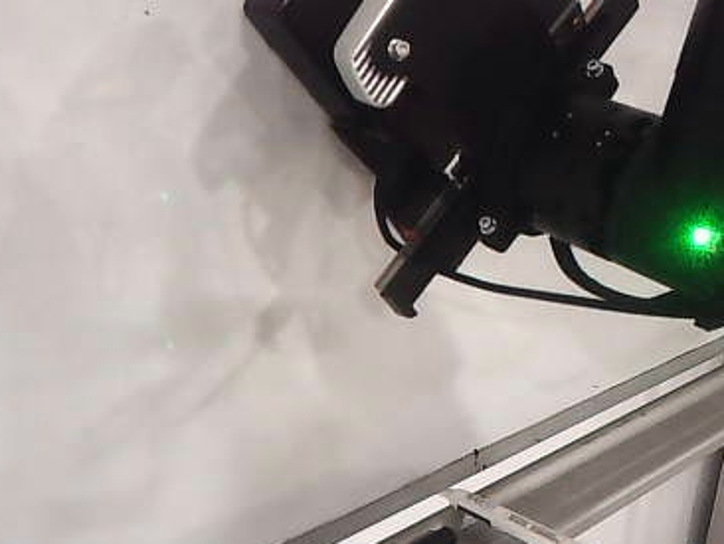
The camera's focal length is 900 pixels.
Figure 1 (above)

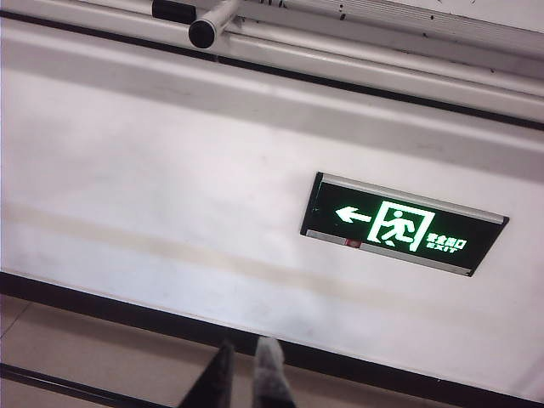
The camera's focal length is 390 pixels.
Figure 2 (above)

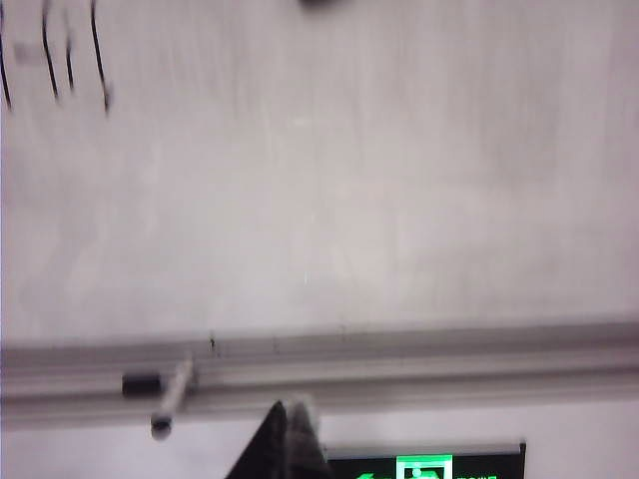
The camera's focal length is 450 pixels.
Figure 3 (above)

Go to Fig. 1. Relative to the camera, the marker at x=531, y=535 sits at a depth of 551 millimetres.
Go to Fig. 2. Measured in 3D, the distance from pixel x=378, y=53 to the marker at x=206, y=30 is 136 millimetres.
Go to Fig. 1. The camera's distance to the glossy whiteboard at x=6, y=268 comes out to 360 millimetres.
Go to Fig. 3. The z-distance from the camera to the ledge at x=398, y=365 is 451 millimetres.
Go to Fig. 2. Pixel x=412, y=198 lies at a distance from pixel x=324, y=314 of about 412 millimetres.
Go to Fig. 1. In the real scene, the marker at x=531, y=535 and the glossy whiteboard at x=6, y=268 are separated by 353 millimetres, point to point.
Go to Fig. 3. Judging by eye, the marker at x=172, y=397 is 381 millimetres from the camera.
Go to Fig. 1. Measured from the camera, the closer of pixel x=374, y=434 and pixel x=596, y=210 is pixel x=596, y=210.
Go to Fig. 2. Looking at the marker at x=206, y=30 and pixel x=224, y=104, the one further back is pixel x=224, y=104.
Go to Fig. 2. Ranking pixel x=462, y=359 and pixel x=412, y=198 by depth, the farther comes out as pixel x=462, y=359.
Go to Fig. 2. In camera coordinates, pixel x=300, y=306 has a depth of 991 millimetres.
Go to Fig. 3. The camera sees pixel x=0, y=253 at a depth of 449 millimetres.
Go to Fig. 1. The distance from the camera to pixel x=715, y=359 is 816 millimetres.
